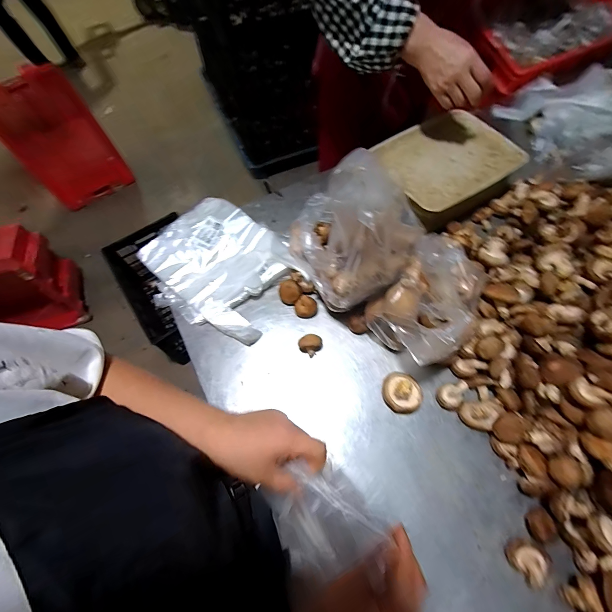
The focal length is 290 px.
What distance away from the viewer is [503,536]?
1.415 feet

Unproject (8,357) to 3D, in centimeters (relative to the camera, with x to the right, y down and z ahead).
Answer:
(-21.8, 3.8, 21.6)

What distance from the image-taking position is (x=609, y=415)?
15.37 inches

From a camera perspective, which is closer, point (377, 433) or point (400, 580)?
point (400, 580)

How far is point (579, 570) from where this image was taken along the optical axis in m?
0.398

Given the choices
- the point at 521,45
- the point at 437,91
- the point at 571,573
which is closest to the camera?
the point at 571,573

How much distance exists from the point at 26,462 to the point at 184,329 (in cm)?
40.7

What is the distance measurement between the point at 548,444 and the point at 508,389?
0.287 ft

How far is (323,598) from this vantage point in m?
0.267

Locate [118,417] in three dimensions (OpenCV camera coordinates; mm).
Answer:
(-160, 95, 252)

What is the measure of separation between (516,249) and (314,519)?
61.8 cm

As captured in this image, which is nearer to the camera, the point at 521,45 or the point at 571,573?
the point at 571,573

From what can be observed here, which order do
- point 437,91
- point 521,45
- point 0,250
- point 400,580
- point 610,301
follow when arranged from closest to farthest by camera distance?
point 400,580 < point 610,301 < point 437,91 < point 521,45 < point 0,250

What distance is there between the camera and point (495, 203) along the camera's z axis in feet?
2.184

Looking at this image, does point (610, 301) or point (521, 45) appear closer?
point (610, 301)

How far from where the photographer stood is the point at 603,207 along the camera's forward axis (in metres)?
0.536

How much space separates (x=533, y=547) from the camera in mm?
404

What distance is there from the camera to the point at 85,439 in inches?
7.95

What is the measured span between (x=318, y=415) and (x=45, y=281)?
1.285 m

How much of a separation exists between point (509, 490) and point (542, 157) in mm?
725

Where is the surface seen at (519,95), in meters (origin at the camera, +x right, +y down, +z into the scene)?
(0.614, -0.606, 0.848)

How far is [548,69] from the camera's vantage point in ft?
2.884

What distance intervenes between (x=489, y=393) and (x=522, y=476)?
12.5 cm
